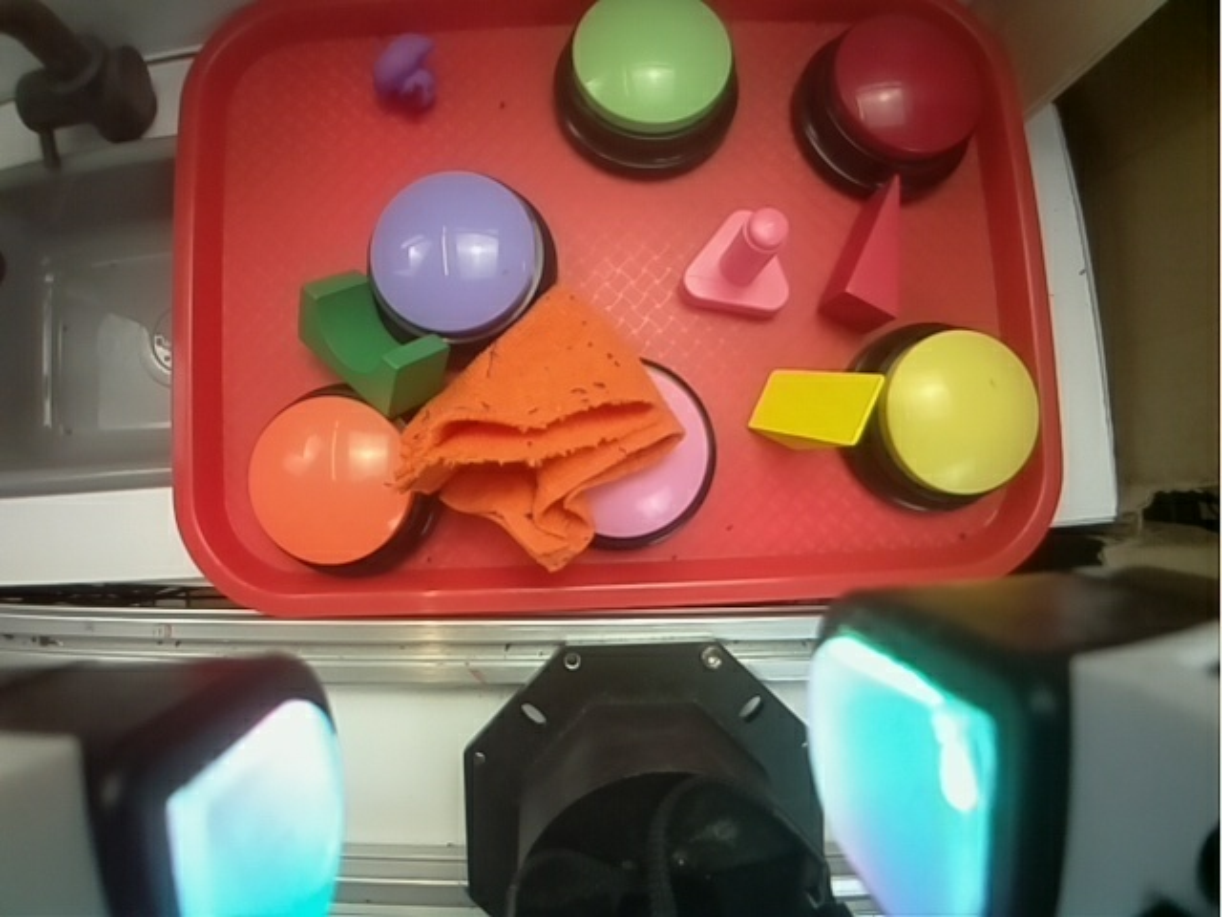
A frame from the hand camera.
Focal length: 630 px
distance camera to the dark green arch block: 276 millimeters
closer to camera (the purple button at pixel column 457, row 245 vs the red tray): the purple button
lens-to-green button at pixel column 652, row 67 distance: 273 millimeters
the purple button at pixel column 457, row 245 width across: 75 millimeters
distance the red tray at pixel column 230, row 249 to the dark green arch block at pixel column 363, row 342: 100 millimeters
